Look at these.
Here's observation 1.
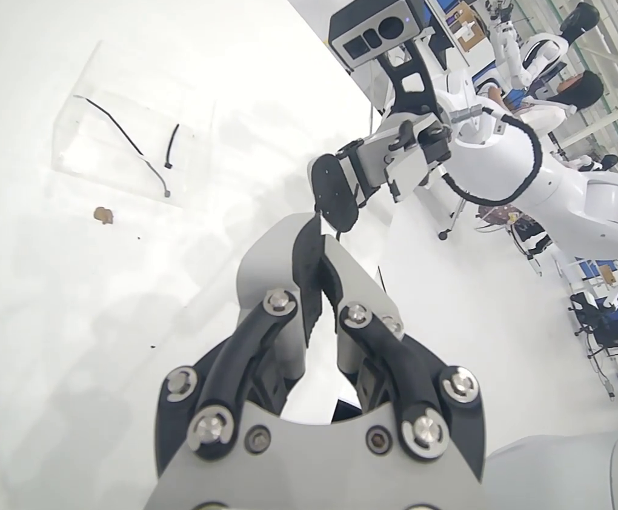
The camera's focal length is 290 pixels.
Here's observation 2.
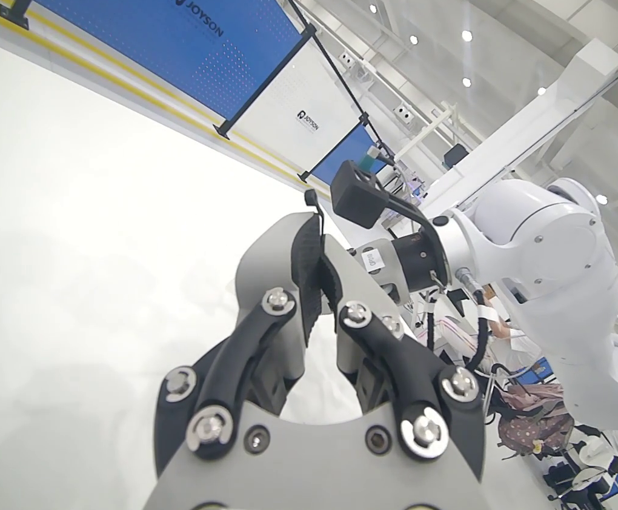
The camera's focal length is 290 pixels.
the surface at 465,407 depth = 7 centimetres
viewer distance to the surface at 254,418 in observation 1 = 7 centimetres
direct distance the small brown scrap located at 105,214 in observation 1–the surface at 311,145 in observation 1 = 28 centimetres
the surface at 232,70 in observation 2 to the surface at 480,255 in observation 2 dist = 216 centimetres
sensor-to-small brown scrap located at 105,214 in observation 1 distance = 20 centimetres
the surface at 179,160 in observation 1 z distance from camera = 26 centimetres
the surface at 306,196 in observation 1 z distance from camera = 35 centimetres
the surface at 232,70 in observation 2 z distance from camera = 187 centimetres
